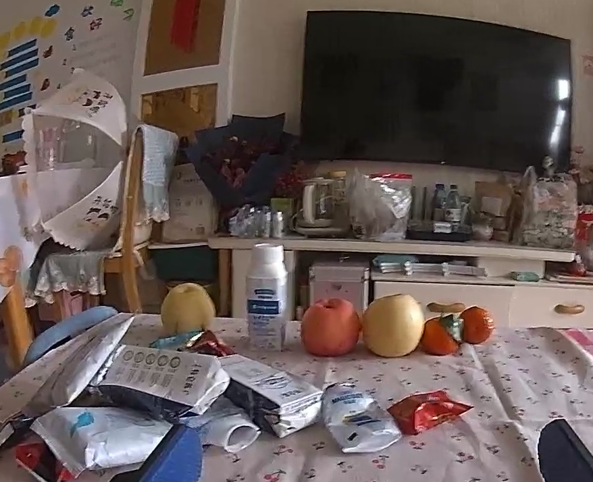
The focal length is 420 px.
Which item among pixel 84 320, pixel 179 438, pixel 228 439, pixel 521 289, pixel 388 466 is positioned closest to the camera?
pixel 179 438

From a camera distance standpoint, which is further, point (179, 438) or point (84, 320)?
point (84, 320)

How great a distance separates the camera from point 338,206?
64.33 inches

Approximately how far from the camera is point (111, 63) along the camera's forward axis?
1940mm

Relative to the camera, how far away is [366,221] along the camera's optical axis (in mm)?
1531

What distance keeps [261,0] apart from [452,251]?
1.456m

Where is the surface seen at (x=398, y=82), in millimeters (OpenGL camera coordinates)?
(407, 695, -1662)

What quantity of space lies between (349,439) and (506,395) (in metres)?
0.192

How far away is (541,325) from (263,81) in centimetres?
159.4

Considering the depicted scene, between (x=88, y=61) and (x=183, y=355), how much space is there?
225.2 centimetres

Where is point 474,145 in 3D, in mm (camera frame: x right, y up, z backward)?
(741, 434, -1648)

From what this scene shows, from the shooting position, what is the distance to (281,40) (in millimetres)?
1763

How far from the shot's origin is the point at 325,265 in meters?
1.536

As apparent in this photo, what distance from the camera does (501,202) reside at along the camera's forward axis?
62.43 inches

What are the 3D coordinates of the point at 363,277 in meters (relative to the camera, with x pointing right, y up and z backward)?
(0.245, -0.131, -1.504)

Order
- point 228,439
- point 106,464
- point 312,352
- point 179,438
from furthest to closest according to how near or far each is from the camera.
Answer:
point 312,352 → point 228,439 → point 106,464 → point 179,438

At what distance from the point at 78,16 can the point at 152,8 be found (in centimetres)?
57.0

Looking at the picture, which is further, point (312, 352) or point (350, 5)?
point (350, 5)

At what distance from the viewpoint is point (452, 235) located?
154.3 cm

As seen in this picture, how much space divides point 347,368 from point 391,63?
153.7 centimetres

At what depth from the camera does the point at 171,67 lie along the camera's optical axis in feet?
6.108

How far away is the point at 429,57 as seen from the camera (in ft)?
5.329

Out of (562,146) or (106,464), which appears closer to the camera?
(106,464)
